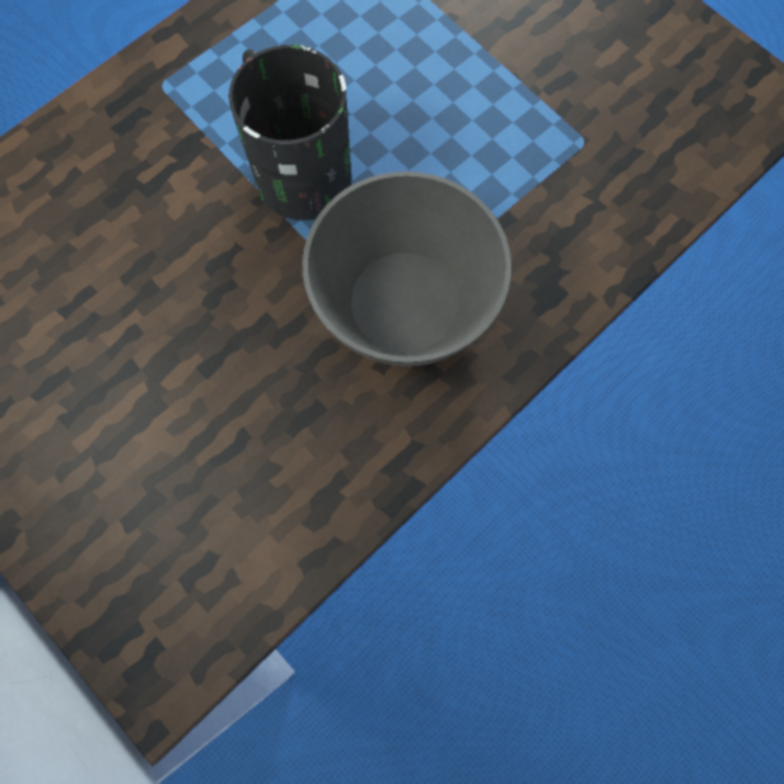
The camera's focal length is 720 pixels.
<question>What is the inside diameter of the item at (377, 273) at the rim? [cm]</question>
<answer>16.0</answer>
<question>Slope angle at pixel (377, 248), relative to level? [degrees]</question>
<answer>59</answer>
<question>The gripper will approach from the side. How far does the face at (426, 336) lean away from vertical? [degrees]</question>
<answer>89</answer>
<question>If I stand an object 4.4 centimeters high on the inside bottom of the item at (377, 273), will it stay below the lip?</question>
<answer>Yes</answer>
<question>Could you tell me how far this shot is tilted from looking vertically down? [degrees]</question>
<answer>16</answer>
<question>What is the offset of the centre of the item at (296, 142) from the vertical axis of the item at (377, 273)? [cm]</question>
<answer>16.3</answer>
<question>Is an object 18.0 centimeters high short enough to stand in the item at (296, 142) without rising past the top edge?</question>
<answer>No</answer>
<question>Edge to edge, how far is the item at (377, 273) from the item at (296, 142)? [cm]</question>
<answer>3.2</answer>
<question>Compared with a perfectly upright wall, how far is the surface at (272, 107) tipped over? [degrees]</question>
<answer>1</answer>
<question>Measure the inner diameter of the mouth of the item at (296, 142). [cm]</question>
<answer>8.9</answer>
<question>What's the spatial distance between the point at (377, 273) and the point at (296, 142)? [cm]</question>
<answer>14.4</answer>
